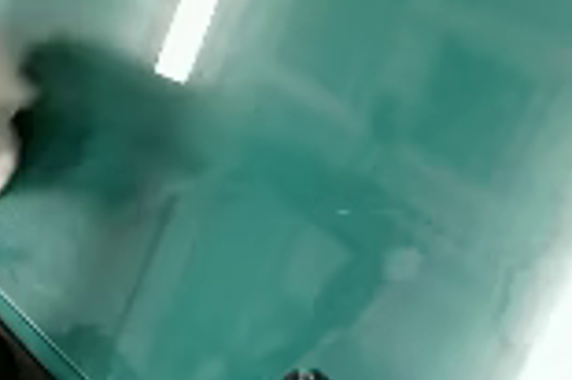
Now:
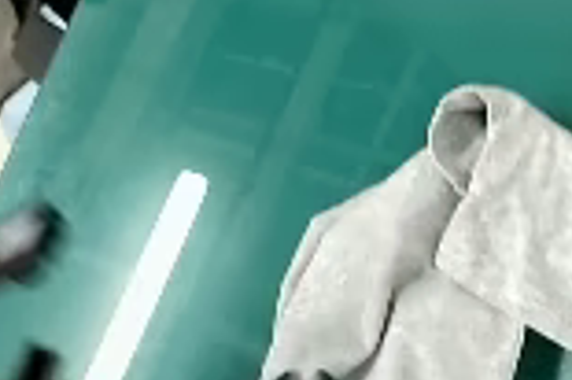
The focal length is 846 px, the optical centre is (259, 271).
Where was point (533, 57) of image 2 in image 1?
out of view
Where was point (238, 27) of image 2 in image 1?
out of view
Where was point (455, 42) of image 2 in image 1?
out of view
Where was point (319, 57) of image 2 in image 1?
out of view
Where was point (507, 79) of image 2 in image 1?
out of view
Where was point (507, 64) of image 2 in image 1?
out of view
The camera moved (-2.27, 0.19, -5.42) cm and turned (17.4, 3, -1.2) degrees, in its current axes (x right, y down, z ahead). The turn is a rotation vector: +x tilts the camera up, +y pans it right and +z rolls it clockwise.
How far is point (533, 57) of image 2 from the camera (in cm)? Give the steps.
Match in image 1: out of view, so can't triangulate
Depth by eye ≈ 51.7 cm
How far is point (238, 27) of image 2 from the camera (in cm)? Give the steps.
Match in image 1: out of view, so can't triangulate
Depth by eye ≈ 70.8 cm
